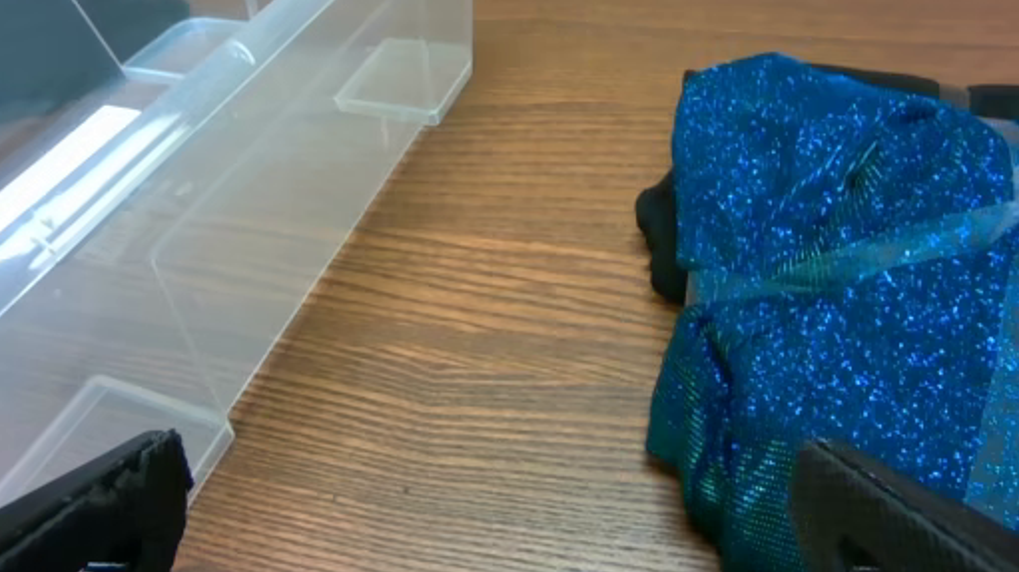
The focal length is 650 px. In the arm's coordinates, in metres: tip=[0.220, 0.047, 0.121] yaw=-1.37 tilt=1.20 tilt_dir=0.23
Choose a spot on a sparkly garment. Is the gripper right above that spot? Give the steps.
Sparkly garment: at (906, 331)
Going straight down, the gripper lands: below the picture
Error right in the picture: about 0.109 m
Error up in the picture: about 0.061 m
Picture right, in the arm's axes = (cos(yaw), sin(yaw)) = (cos(-1.37), sin(-1.37)) = (0.199, -0.980)
Picture up, in the arm's axes = (-sin(yaw), cos(yaw)) = (0.980, 0.199)
Move = error right * picture right + error up * picture up = 0.109 * (0.199, -0.980) + 0.061 * (0.980, 0.199) = (0.081, -0.095) m
Target = tip + move = (0.220, 0.047) + (0.081, -0.095) = (0.301, -0.048) m
Distance to move = sqrt(0.081^2 + (-0.095)^2) = 0.125 m
Lined up (within 0.02 m)? 0.125 >= 0.02, so no
